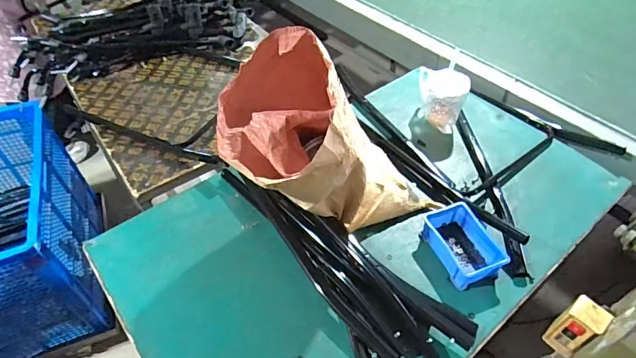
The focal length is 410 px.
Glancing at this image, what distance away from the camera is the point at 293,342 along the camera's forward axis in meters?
0.680

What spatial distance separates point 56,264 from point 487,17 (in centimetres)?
159.8

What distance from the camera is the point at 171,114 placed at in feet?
3.540

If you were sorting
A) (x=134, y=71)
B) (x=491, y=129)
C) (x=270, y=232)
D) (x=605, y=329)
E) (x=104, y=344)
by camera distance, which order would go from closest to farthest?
(x=605, y=329) < (x=270, y=232) < (x=491, y=129) < (x=134, y=71) < (x=104, y=344)

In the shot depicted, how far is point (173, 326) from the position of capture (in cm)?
69.3

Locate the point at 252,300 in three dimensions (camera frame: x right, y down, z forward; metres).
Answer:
(-0.116, 0.217, 0.735)

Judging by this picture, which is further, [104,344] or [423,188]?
[104,344]

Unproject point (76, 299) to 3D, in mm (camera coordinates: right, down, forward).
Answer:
(-756, 376, 1288)

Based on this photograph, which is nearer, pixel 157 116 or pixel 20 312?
pixel 157 116

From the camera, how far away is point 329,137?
0.561 meters

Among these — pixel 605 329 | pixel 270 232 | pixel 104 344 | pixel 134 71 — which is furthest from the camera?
pixel 104 344

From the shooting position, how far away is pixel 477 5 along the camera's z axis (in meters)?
1.482

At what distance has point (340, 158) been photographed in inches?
23.09

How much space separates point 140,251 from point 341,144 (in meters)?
0.473

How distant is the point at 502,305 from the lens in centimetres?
71.3

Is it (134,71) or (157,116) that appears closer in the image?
(157,116)

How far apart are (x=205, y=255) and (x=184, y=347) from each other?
17.6 centimetres

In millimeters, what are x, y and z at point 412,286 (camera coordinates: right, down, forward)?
(166, 190, 725)

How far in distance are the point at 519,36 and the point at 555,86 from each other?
286 millimetres

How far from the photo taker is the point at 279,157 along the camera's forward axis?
2.333ft

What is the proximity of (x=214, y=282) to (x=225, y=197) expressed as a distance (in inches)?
7.86

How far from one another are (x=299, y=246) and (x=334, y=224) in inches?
3.09

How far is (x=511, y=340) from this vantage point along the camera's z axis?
1.668 meters
